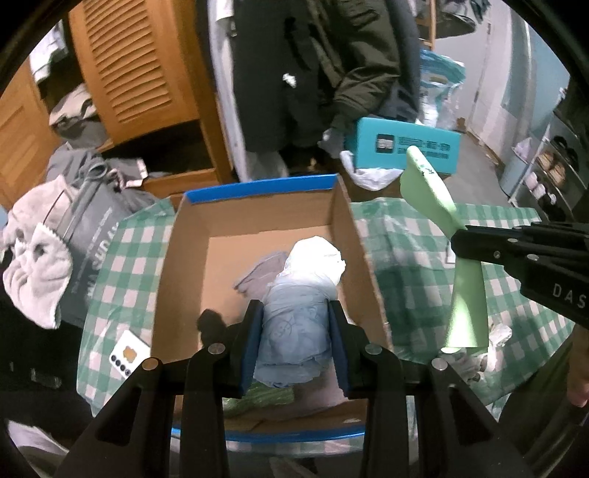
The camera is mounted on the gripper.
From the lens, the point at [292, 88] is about 47.4 centimetres away.
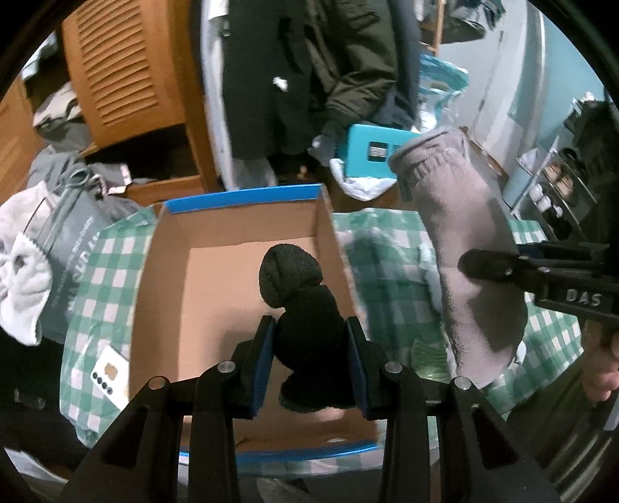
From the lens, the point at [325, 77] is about 47.4 centimetres away.
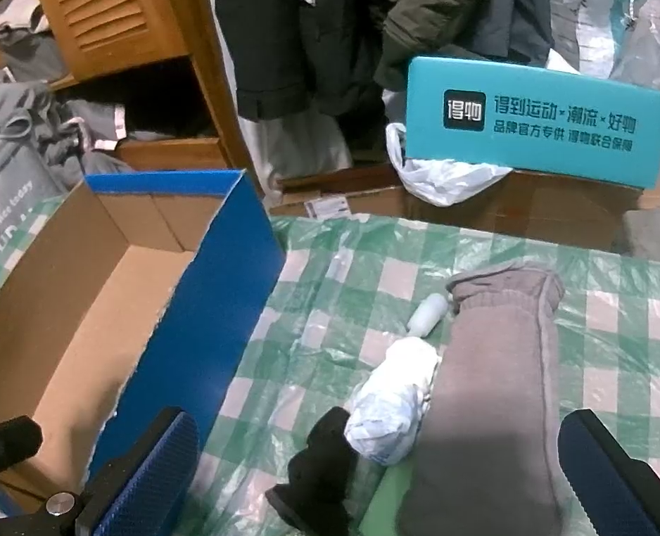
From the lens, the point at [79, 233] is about 42.5 centimetres away.
